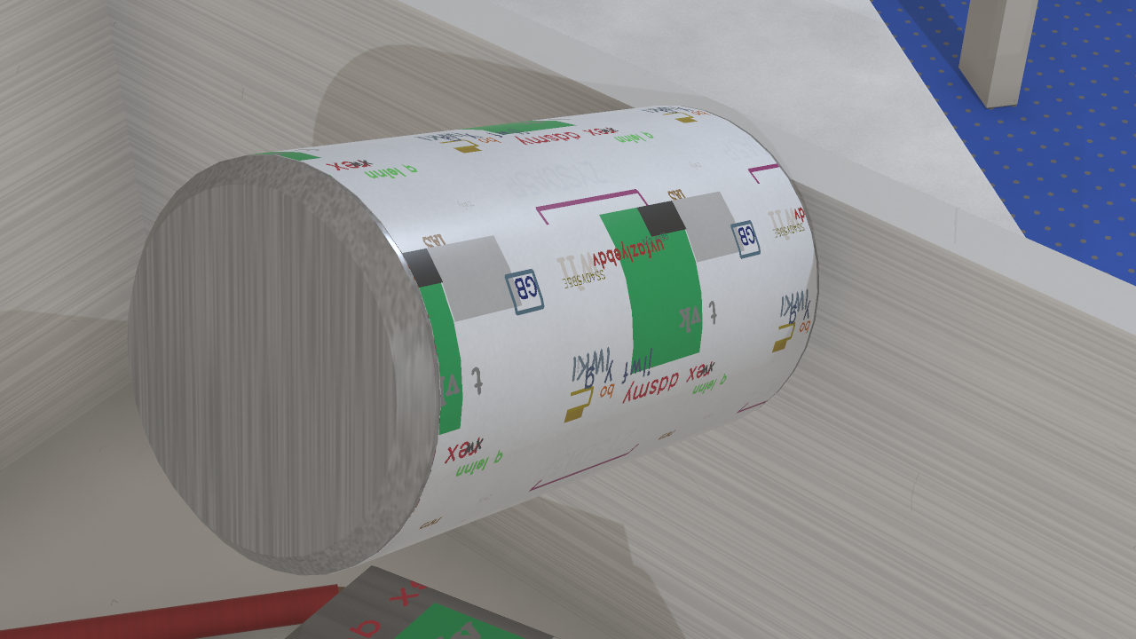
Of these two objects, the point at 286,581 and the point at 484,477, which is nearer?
the point at 484,477

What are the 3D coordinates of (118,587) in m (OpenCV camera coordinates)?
(-0.121, 0.072, 0.505)

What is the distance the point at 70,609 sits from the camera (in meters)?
0.499

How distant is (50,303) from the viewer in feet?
1.720

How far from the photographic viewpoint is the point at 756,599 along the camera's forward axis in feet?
1.459

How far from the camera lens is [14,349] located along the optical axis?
1.708 feet

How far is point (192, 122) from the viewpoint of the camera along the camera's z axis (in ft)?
1.628

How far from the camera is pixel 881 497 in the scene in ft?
1.306

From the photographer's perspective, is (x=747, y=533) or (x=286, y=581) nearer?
(x=747, y=533)

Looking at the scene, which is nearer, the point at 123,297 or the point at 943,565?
the point at 943,565

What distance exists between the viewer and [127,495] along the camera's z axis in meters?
0.531

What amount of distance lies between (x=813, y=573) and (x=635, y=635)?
0.075 meters

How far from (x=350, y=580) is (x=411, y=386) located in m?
0.247

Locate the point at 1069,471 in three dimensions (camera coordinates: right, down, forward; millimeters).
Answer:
(96, 29, 360)

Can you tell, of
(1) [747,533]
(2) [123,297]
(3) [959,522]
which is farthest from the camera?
(2) [123,297]

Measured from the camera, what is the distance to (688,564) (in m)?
0.455

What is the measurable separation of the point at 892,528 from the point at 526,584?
0.136 metres

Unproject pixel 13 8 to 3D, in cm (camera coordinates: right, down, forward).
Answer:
(-13.8, -7.8, 46.9)

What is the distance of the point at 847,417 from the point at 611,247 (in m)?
0.102

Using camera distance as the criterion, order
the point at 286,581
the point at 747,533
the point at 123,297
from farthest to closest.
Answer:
the point at 123,297, the point at 286,581, the point at 747,533

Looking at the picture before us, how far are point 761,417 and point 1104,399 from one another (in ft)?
0.281

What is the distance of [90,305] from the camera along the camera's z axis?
537 millimetres

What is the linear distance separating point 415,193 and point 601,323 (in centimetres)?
3.9
